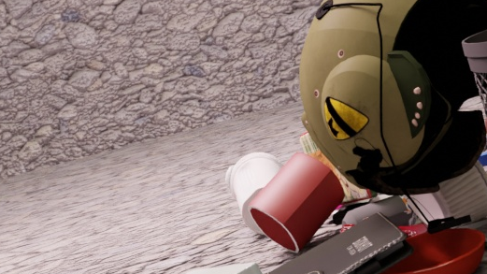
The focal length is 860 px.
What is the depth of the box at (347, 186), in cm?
112.7
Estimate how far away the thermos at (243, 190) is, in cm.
131.5
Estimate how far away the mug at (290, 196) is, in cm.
110.6
